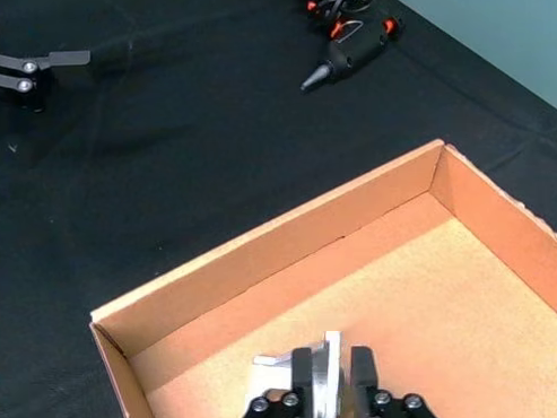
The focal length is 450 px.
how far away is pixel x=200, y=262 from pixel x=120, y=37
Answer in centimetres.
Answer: Around 28.1 cm
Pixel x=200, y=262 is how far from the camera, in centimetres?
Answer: Around 20.5 cm
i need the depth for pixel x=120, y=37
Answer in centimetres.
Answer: Around 39.7 cm
